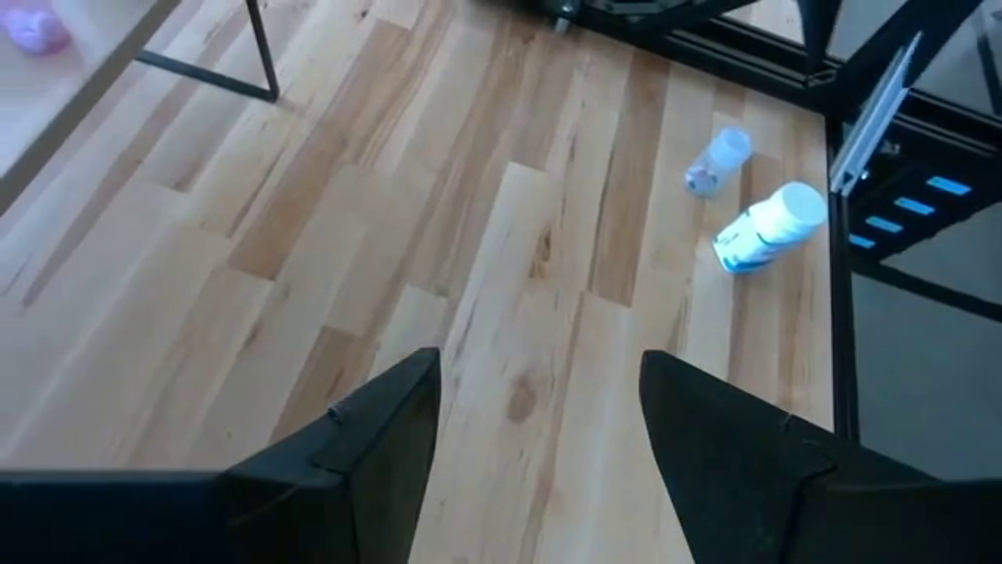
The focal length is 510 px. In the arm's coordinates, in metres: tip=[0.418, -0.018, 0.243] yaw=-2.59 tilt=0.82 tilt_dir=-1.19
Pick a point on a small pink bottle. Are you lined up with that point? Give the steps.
Small pink bottle: pixel (33, 24)
Spot straight below the gripper: (451, 482)
Offset right in the image ≈ -0.215 m
Offset up in the image ≈ 0.178 m
Image right, in the arm's axes = (cos(yaw), sin(yaw)) = (cos(-2.59), sin(-2.59)) = (-0.852, -0.524)
Image up, in the arm's axes = (-sin(yaw), cos(yaw)) = (0.524, -0.852)
Move = offset right * image right + offset up * image up = -0.215 * (-0.852, -0.524) + 0.178 * (0.524, -0.852) = (0.276, -0.039) m
Goal = tip + move = (0.418, -0.018) + (0.276, -0.039) = (0.694, -0.057) m
Length of the move = sqrt(0.276^2 + (-0.039)^2) = 0.279 m
Lined up (within 0.02 m)? 0.279 >= 0.02, so no
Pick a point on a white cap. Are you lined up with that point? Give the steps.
White cap: pixel (731, 141)
Spot straight below the gripper: (451, 482)
Offset right in the image ≈ 0.215 m
Offset up in the image ≈ 0.265 m
Image right, in the arm's axes = (cos(yaw), sin(yaw)) = (cos(-2.59), sin(-2.59)) = (-0.852, -0.524)
Image up, in the arm's axes = (-sin(yaw), cos(yaw)) = (0.524, -0.852)
Move = offset right * image right + offset up * image up = 0.215 * (-0.852, -0.524) + 0.265 * (0.524, -0.852) = (-0.044, -0.338) m
Goal = tip + move = (0.418, -0.018) + (-0.044, -0.338) = (0.374, -0.356) m
Length of the move = sqrt((-0.044)^2 + (-0.338)^2) = 0.341 m
Lined up (within 0.02 m)? 0.341 >= 0.02, so no
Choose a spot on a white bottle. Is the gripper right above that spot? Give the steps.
White bottle: pixel (777, 224)
Spot straight below the gripper: (451, 482)
Offset right in the image ≈ 0.231 m
Offset up in the image ≈ 0.181 m
Image right, in the arm's axes = (cos(yaw), sin(yaw)) = (cos(-2.59), sin(-2.59)) = (-0.852, -0.524)
Image up, in the arm's axes = (-sin(yaw), cos(yaw)) = (0.524, -0.852)
Move = offset right * image right + offset up * image up = 0.231 * (-0.852, -0.524) + 0.181 * (0.524, -0.852) = (-0.102, -0.275) m
Goal = tip + move = (0.418, -0.018) + (-0.102, -0.275) = (0.316, -0.293) m
Length of the move = sqrt((-0.102)^2 + (-0.275)^2) = 0.293 m
Lined up (within 0.02 m)? 0.293 >= 0.02, so no
